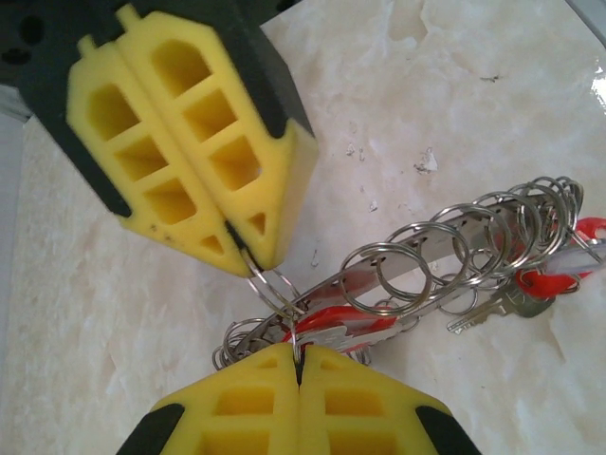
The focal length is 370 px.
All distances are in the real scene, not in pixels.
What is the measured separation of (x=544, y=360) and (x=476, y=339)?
0.030 metres

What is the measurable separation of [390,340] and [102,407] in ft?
0.990

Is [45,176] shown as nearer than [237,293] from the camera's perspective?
No

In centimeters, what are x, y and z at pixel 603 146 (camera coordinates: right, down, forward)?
(14.6, -3.9, 18.2)

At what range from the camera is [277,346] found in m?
0.090

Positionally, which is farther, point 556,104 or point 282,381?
point 556,104

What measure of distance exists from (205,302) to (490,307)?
21.5 cm

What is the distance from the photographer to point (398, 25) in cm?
26.6

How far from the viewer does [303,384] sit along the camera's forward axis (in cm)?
7.1

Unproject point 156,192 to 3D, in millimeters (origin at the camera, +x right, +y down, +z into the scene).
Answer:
(-36, -9, 91)

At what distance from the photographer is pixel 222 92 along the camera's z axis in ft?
0.260

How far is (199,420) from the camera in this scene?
0.060 m

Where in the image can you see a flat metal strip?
(446, 237)

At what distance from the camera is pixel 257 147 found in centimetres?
8.2

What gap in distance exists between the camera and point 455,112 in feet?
0.747

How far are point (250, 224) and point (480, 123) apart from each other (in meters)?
0.182

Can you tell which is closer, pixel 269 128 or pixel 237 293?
pixel 269 128

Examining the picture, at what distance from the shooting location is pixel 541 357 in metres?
0.176
